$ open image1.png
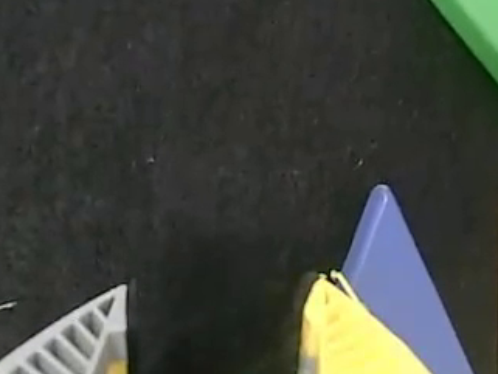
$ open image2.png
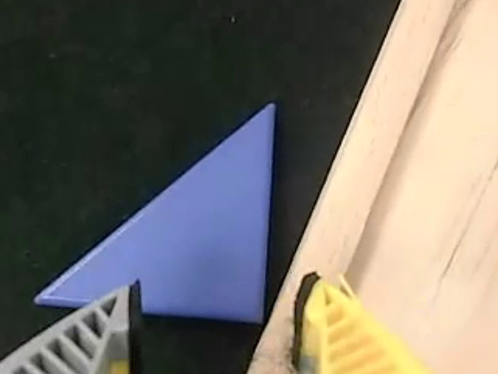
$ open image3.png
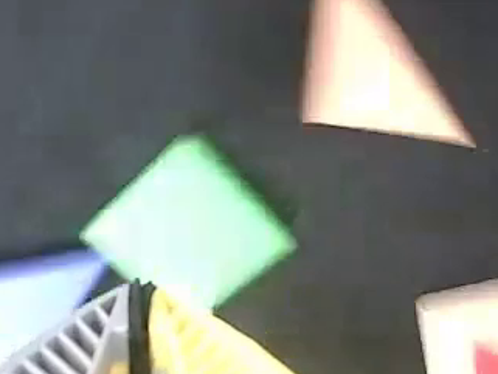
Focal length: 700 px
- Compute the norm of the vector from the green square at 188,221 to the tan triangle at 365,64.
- 52 mm.
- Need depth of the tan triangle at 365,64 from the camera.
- 158 mm.
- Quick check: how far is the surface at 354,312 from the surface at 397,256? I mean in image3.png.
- 18 mm.
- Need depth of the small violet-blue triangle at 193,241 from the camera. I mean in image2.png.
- 148 mm.
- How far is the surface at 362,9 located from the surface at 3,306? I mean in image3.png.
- 109 mm.
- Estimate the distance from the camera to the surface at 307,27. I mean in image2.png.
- 167 mm.
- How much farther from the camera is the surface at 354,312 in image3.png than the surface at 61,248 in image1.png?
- 46 mm.
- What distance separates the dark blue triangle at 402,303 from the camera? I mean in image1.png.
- 136 mm.
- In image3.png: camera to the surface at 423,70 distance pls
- 166 mm.
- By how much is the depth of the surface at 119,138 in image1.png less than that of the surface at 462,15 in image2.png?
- 28 mm.
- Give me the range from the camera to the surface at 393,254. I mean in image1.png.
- 137 mm.
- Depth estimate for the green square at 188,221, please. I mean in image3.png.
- 163 mm.
